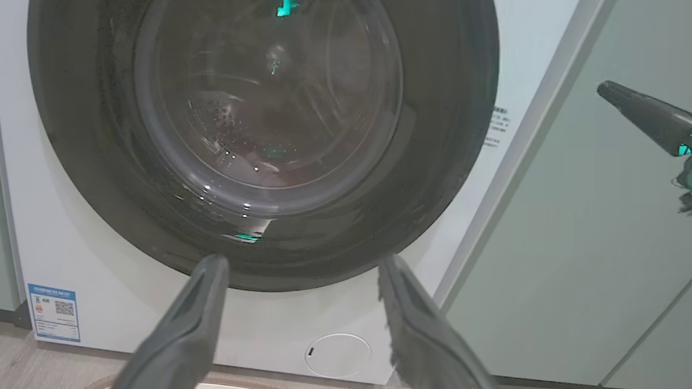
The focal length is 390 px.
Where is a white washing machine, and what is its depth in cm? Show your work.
Pixel: (247, 95)
Endpoints: (5, 164), (498, 164)
Size in the image = 498 - 5 = 493 px
True size ≈ 60.9 cm
Distance = focal length · true size / size in the image = 390 · 60.9 / 493 = 48.2 cm
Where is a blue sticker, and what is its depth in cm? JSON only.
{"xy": [53, 301], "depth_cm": 57.5}
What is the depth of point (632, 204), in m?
0.54
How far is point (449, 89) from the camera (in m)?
0.42
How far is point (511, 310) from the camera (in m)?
0.63
